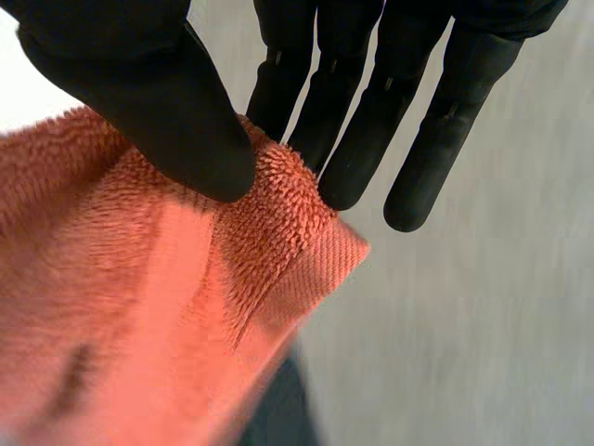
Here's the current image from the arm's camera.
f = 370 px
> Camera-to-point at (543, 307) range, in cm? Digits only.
56.7
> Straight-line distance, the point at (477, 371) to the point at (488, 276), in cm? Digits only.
16.5
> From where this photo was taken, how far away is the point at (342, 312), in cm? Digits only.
63.0
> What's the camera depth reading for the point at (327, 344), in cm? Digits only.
64.5
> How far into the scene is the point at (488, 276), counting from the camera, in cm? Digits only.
57.4
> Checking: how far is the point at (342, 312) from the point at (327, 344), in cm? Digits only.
6.7
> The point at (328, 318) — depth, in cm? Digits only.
63.6
